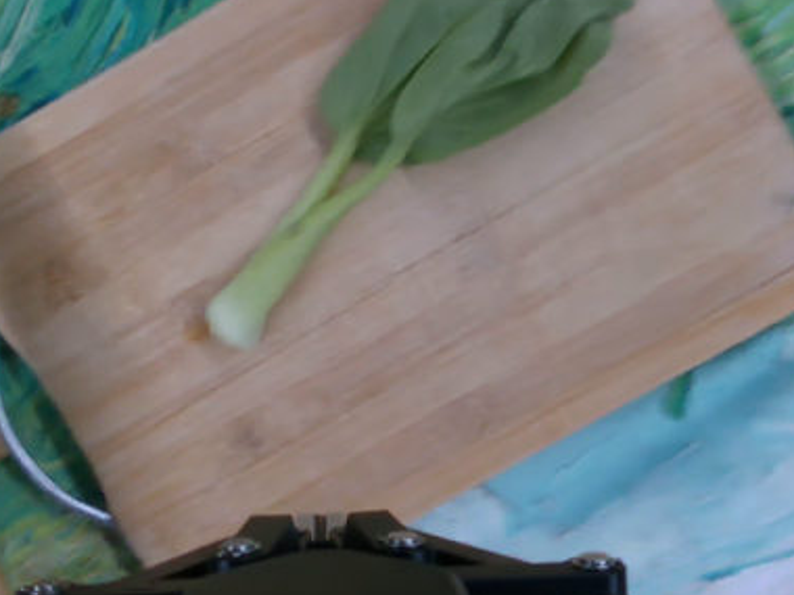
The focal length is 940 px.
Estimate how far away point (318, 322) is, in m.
0.406
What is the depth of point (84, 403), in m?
0.413
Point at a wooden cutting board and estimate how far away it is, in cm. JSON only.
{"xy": [552, 268], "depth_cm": 40.2}
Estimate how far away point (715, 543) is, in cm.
42.8
